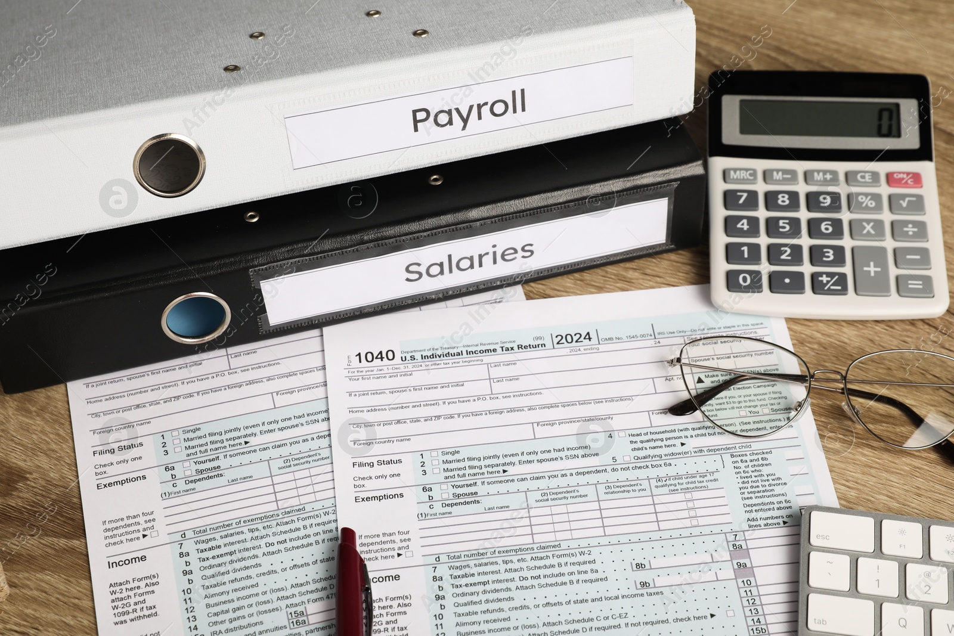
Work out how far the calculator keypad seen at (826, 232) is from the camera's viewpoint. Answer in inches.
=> 22.2in
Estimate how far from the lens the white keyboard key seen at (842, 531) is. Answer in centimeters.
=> 49.7cm
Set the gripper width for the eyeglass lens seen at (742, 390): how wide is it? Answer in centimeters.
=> 5.6cm
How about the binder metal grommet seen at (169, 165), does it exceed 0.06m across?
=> No
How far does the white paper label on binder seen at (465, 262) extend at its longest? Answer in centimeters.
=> 18.4cm
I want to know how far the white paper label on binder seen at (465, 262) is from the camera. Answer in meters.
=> 0.546m
